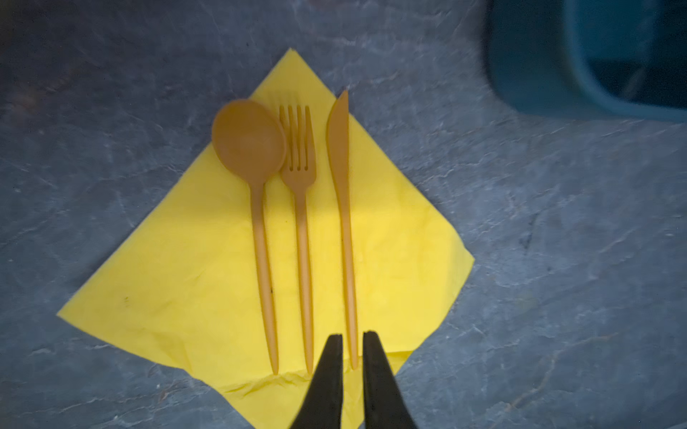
(1) The spot at column 443, row 387 or the spot at column 178, row 285, farther from camera?
Solution: Looks like the spot at column 443, row 387.
(2) What's the distance to the yellow paper napkin at column 178, row 282 from the camera position? [m]
Solution: About 0.156 meters.
(3) Which is the closer of the two, the spot at column 558, row 191 or the spot at column 181, row 54?
Solution: The spot at column 181, row 54 is closer.
(4) Depth-wise, the spot at column 329, row 319 or the spot at column 169, row 50: which comes first?
Solution: Pretty sure it's the spot at column 169, row 50.
(5) What is the depth value of the spot at column 420, row 190? [m]
Solution: That's 0.183 meters.
(6) distance from the yellow paper napkin at column 178, row 282 to the spot at column 181, row 54? [m]
Solution: Estimated: 0.130 meters.
